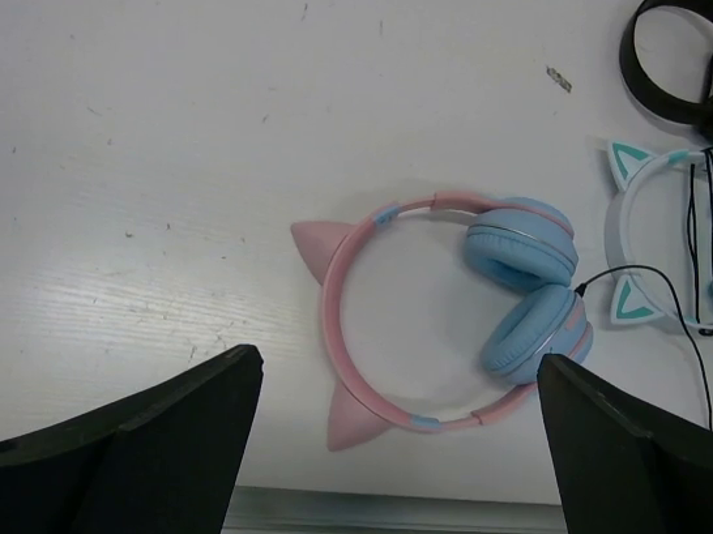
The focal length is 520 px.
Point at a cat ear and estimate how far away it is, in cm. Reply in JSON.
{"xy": [628, 159], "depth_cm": 46.3}
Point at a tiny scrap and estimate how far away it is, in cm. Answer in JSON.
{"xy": [553, 72], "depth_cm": 48.2}
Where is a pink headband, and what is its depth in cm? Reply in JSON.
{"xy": [329, 246], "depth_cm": 39.4}
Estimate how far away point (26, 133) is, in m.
0.342
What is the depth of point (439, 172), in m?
0.431
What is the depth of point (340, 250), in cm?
38.0
